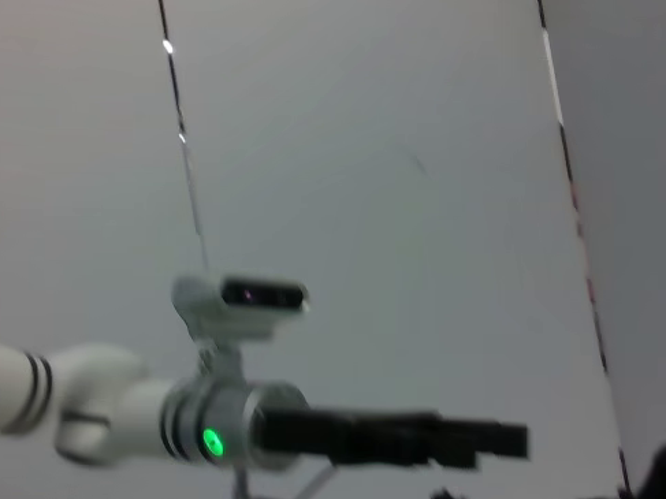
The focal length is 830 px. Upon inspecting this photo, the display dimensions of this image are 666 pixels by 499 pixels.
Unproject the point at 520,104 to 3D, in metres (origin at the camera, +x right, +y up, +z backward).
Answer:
(0.207, 0.160, -0.928)

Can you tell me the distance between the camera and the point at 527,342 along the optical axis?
90.4 centimetres

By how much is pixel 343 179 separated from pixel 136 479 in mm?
369

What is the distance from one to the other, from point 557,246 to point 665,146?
169 millimetres

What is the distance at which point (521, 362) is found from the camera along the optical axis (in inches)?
35.46

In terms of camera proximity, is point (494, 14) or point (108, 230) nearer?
point (108, 230)

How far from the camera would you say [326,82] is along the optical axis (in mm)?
882

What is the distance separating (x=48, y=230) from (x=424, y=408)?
1.388 feet

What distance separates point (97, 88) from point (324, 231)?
0.270 meters

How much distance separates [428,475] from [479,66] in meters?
0.446

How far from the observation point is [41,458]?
786 mm

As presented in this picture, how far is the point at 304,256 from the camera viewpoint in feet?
2.819

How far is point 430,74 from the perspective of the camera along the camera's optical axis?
35.77 inches

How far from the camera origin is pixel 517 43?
0.935m

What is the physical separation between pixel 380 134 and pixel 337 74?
7.9 cm

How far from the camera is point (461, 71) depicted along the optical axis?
0.917 metres

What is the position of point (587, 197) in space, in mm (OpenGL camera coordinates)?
(279, 57, -921)

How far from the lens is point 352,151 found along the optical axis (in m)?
0.882

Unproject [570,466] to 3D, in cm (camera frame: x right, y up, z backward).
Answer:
(25.7, -23.6, -90.2)
